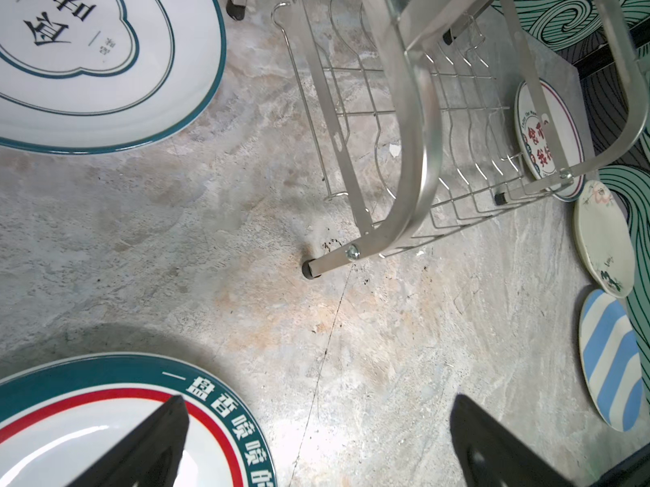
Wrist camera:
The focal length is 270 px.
Q1. What's the distance from my viewpoint to point x=272, y=290?
a. 12.1 inches
b. 8.6 inches
A1. b. 8.6 inches

Q2. Figure out whether point x=467, y=471 or point x=177, y=324 is nearer the camera.
a. point x=177, y=324
b. point x=467, y=471
A2. b. point x=467, y=471

Q3. Let me know the depth of point x=211, y=468.
a. 6.9 inches
b. 14.5 inches
A3. a. 6.9 inches

Q4. Depth reading at point x=396, y=264?
a. 18.0 inches
b. 6.9 inches
c. 11.1 inches
d. 4.3 inches
A4. c. 11.1 inches

Q5. Tell me the distance from the viewpoint to point x=328, y=232.
a. 28.2 inches
b. 16.8 inches
c. 9.9 inches
d. 5.9 inches
A5. c. 9.9 inches

Q6. What's the 3D distance point x=328, y=232 to point x=396, y=264?
a. 3.3 inches
b. 1.9 inches
A6. a. 3.3 inches

Q7. Camera distance of point x=15, y=224?
a. 6.1 inches
b. 23.2 inches
c. 11.9 inches
A7. a. 6.1 inches

